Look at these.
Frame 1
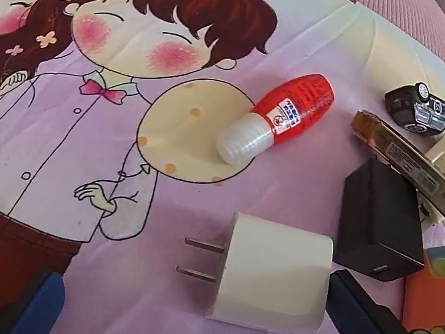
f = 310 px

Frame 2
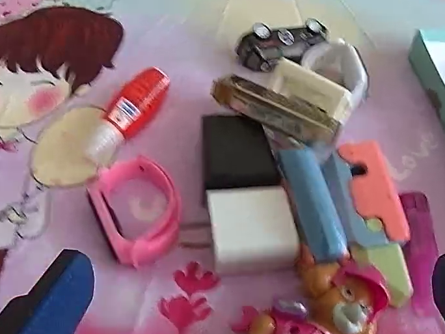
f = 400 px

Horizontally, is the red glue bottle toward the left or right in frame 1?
right
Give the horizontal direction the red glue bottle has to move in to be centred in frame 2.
right
